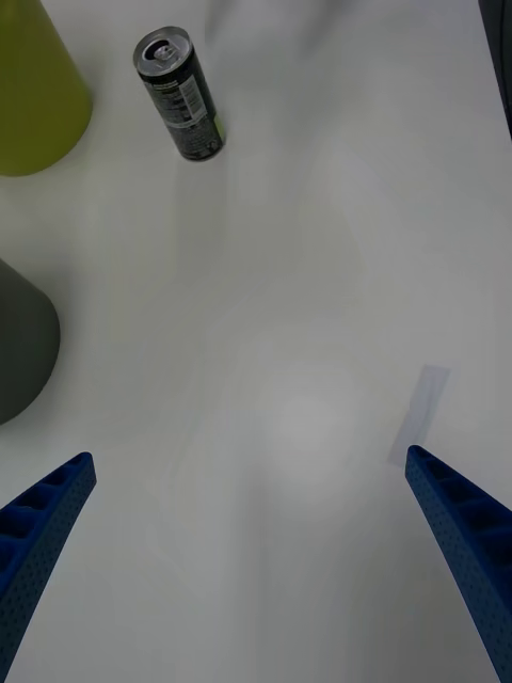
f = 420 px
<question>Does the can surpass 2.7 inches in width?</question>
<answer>no</answer>
